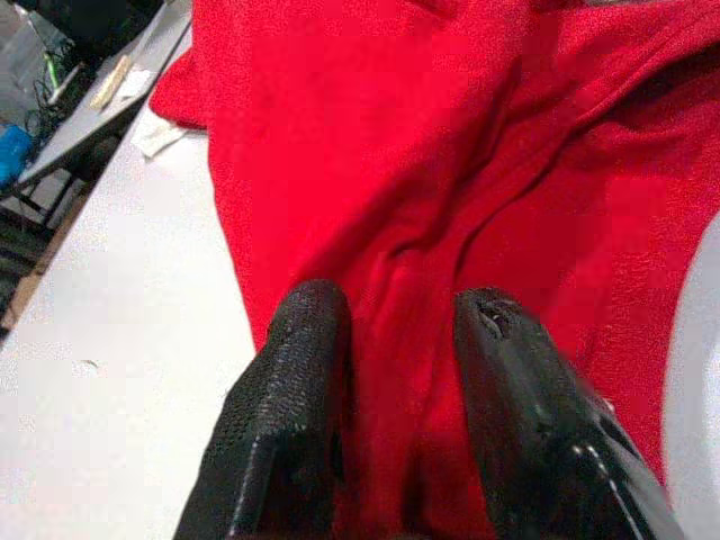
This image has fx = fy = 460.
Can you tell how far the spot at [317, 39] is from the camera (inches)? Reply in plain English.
The depth of the spot at [317, 39] is 6.1in.
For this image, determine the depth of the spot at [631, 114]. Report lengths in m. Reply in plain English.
In camera coordinates, the spot at [631, 114] has a depth of 0.133m.
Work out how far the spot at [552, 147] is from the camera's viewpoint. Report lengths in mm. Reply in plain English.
Measured from the camera, the spot at [552, 147] is 135mm away.
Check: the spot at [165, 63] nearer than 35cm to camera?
Nope
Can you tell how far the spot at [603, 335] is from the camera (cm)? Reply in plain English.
The camera is separated from the spot at [603, 335] by 10.8cm.
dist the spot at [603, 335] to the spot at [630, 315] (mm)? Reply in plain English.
The spot at [630, 315] lies at a distance from the spot at [603, 335] of about 8mm.
